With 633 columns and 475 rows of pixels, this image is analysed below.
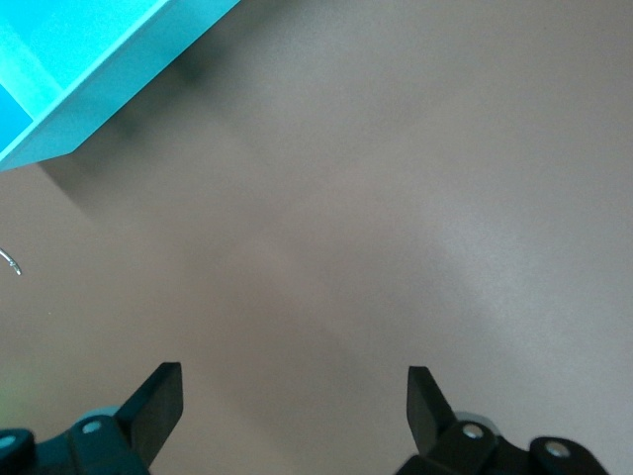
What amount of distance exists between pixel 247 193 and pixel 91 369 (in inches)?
10.84

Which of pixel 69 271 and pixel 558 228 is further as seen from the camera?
pixel 69 271

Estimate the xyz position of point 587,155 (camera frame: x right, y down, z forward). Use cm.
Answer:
(23.7, -7.6, 33.5)

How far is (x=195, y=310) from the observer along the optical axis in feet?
1.301

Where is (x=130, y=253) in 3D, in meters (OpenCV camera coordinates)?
(-0.189, 0.012, 0.381)

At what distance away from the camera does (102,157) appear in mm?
353

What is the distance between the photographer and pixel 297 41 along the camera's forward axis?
0.316 meters

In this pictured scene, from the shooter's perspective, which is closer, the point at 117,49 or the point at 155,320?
the point at 117,49

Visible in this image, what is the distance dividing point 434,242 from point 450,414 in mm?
262

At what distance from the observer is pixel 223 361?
1.359 ft

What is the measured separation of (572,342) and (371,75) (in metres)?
0.334

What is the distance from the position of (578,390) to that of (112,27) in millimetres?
574

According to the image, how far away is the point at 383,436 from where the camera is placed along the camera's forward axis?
0.436 meters

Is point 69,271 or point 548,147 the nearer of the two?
point 548,147

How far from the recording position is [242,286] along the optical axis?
0.386 metres

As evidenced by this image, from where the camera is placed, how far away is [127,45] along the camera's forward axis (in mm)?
237

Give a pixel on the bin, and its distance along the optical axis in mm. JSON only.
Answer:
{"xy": [89, 70], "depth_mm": 236}

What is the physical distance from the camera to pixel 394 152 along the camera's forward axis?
341 millimetres
